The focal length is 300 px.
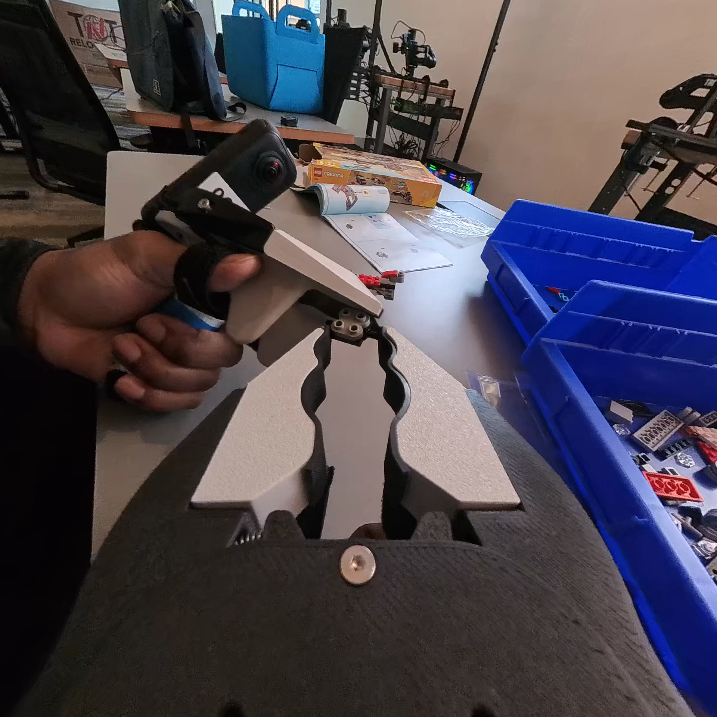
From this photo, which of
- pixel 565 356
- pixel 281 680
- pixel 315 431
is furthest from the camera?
pixel 565 356

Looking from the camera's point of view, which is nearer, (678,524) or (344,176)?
(678,524)

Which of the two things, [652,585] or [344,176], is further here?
[344,176]

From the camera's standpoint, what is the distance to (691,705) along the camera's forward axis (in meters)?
0.14

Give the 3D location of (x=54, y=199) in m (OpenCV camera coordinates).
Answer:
(-2.037, -1.067, 2.015)

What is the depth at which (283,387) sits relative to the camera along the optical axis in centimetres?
9.5

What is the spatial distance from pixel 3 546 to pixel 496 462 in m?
0.22

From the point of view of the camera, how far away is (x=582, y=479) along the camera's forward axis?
0.600 ft

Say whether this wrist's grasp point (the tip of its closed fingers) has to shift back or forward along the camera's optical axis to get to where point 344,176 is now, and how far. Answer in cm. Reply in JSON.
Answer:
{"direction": "forward", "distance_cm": 42.3}

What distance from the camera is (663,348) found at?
24.4 centimetres

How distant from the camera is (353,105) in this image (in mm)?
3719

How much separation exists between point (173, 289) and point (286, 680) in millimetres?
172

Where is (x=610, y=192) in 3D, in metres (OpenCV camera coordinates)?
(1.135, -0.748, 1.353)

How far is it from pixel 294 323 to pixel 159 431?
113 millimetres

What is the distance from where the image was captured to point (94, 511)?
0.514ft

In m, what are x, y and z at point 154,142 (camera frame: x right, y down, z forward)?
(-0.708, -0.750, 1.043)

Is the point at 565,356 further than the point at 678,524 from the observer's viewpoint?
Yes

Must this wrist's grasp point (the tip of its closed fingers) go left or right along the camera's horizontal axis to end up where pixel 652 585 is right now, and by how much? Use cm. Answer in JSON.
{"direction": "right", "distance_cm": 13.8}

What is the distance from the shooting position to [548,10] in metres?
2.15

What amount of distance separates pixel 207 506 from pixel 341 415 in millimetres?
163

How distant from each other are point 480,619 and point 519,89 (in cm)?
350.4

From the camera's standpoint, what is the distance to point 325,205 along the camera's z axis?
1.581 feet

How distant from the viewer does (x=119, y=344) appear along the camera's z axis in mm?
160

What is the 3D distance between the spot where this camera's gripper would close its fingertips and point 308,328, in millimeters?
41

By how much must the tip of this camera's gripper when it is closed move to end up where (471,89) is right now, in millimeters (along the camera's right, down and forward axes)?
(1029, -2438, 2593)

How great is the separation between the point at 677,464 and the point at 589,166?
9.307 ft

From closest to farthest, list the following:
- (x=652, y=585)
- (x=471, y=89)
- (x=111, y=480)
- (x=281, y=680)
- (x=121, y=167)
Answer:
(x=281, y=680)
(x=652, y=585)
(x=111, y=480)
(x=121, y=167)
(x=471, y=89)
